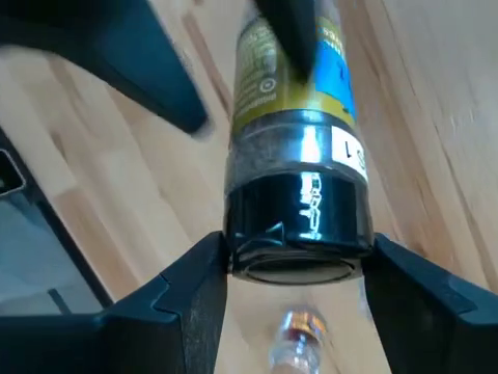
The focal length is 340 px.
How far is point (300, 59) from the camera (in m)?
0.10
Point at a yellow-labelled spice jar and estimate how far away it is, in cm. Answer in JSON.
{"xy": [295, 135], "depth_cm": 9.3}
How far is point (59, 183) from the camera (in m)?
0.34
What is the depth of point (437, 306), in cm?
6.3
